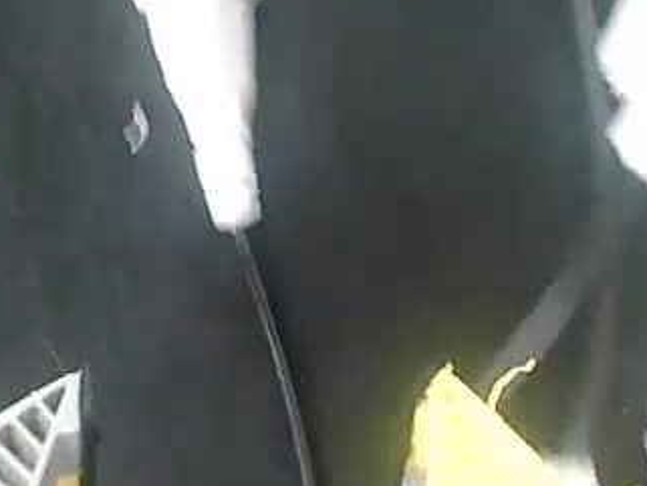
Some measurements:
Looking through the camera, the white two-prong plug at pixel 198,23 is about 14.9 cm away.
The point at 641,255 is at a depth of 15.0 cm.
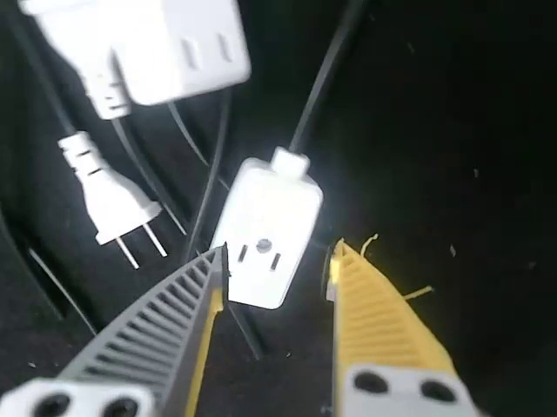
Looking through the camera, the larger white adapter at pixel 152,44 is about 9.7 cm away.
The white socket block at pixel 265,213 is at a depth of 13.0 cm.
